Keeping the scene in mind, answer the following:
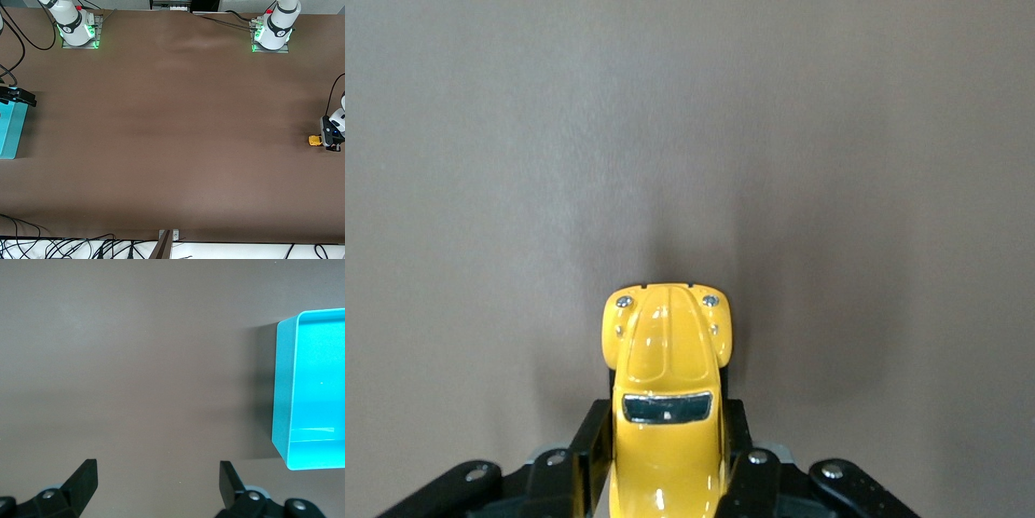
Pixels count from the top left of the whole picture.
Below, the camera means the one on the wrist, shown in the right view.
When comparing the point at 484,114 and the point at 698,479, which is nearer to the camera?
the point at 698,479

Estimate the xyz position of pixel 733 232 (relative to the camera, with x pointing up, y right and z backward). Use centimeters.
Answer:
(1.3, 1.5, -16.5)

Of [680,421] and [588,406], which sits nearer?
[680,421]

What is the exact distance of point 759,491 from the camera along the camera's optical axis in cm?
9.7

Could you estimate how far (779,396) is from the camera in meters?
0.172

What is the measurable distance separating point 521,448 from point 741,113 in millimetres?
161

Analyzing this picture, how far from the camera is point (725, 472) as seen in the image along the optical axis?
13.5 cm

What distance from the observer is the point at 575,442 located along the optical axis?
0.130 meters

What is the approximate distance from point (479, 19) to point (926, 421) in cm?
23.9

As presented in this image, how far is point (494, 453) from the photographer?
6.68 inches

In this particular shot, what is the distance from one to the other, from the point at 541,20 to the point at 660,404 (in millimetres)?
145

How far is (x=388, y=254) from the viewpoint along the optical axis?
0.161m

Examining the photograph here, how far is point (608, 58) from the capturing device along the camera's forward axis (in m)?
0.157

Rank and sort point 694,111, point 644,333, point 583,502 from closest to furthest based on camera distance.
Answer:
1. point 583,502
2. point 644,333
3. point 694,111

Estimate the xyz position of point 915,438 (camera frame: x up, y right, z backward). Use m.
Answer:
(-0.074, 0.095, -0.176)

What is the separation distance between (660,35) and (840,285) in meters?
0.120

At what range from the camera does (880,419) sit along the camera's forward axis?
0.573ft
